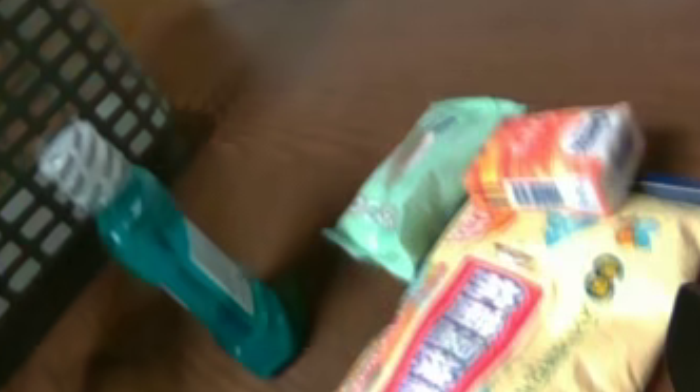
[request] I need the length of the teal container seen at (114, 192). Tell me briefly.
[reply] Along its longest axis, the teal container seen at (114, 192) measures 0.174 meters.
[request] How wide is the teal container seen at (114, 192) where the fingers would close on it? Tell me briefly.
[reply] The width of the teal container seen at (114, 192) is 0.034 meters.
[request] From this vantage point, how far off is the teal packet seen at (410, 194)? Tell me briefly.
[reply] The range from the camera to the teal packet seen at (410, 194) is 0.365 meters.
